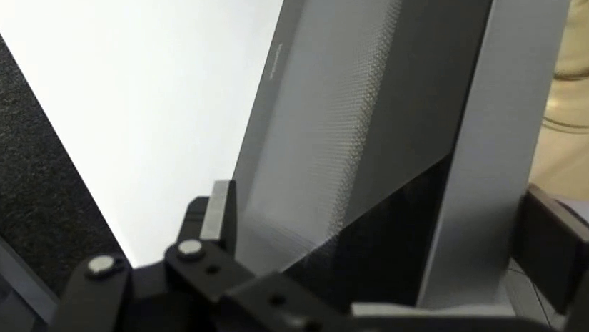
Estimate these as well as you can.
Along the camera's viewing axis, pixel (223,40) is 14 inches out.
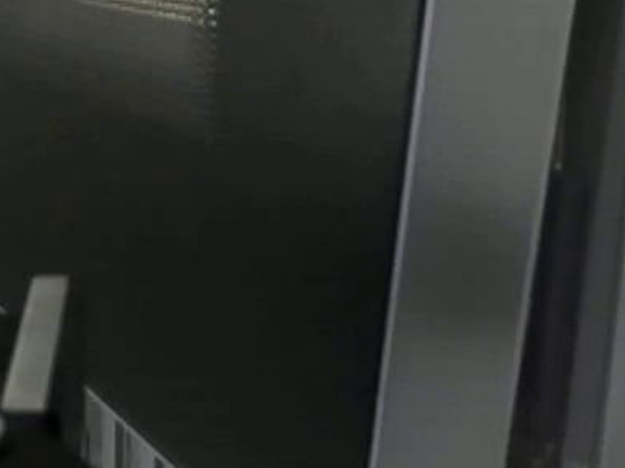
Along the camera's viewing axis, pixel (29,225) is 11 inches out.
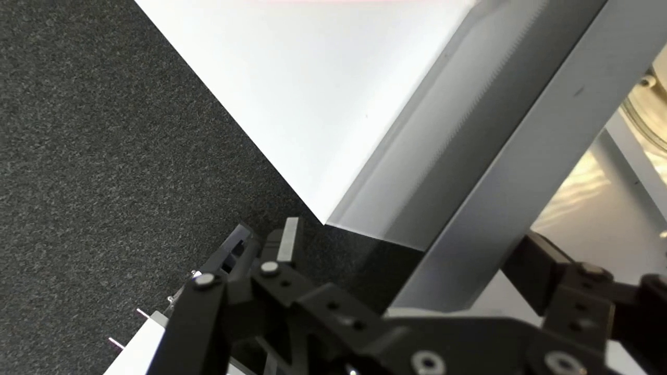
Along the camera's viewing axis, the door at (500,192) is 5 inches out.
